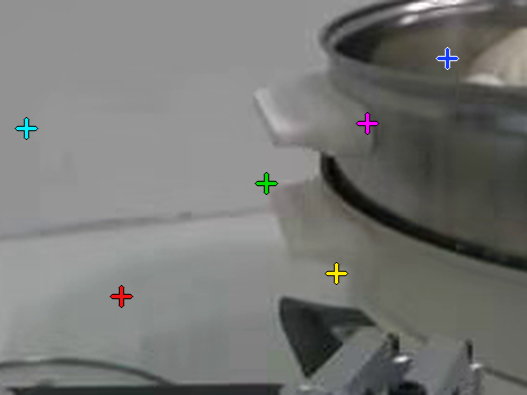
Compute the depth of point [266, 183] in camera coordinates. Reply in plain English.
The depth at point [266, 183] is 77 cm.

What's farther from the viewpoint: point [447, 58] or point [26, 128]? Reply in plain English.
Of point [447, 58] and point [26, 128], the one sitting further away is point [26, 128].

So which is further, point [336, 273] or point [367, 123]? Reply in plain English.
In this photo, of point [336, 273] and point [367, 123], the more distant one is point [336, 273].

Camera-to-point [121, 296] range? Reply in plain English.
The range from the camera to point [121, 296] is 63 cm.

